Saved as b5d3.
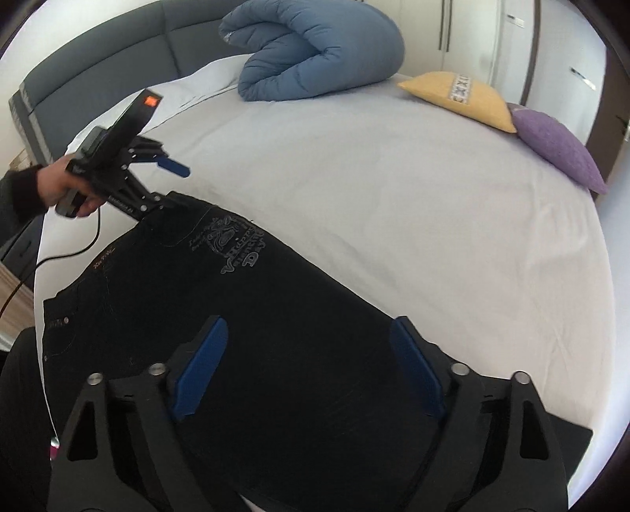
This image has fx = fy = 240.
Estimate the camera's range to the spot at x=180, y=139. 583 mm.
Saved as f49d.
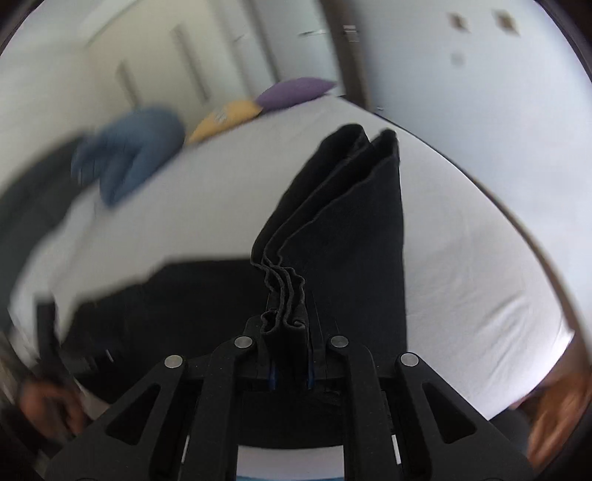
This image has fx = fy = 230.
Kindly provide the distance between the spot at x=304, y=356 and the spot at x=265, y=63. 3177 mm.
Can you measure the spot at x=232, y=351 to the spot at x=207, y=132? 1064 mm.
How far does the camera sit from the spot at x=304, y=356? 76 mm.
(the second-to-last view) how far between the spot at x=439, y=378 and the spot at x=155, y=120 1156 mm.
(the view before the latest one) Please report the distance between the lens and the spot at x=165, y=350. 214 mm.
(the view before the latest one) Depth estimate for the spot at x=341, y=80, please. 607 mm.
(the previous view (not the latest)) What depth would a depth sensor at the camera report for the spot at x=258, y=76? 669 mm.
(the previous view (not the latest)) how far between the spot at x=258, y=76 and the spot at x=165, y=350 868 mm.
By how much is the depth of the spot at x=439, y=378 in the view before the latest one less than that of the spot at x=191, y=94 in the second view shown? 1832 mm.
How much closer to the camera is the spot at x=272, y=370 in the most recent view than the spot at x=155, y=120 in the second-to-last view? 689 mm.
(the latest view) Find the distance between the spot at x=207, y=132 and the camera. 915 mm.
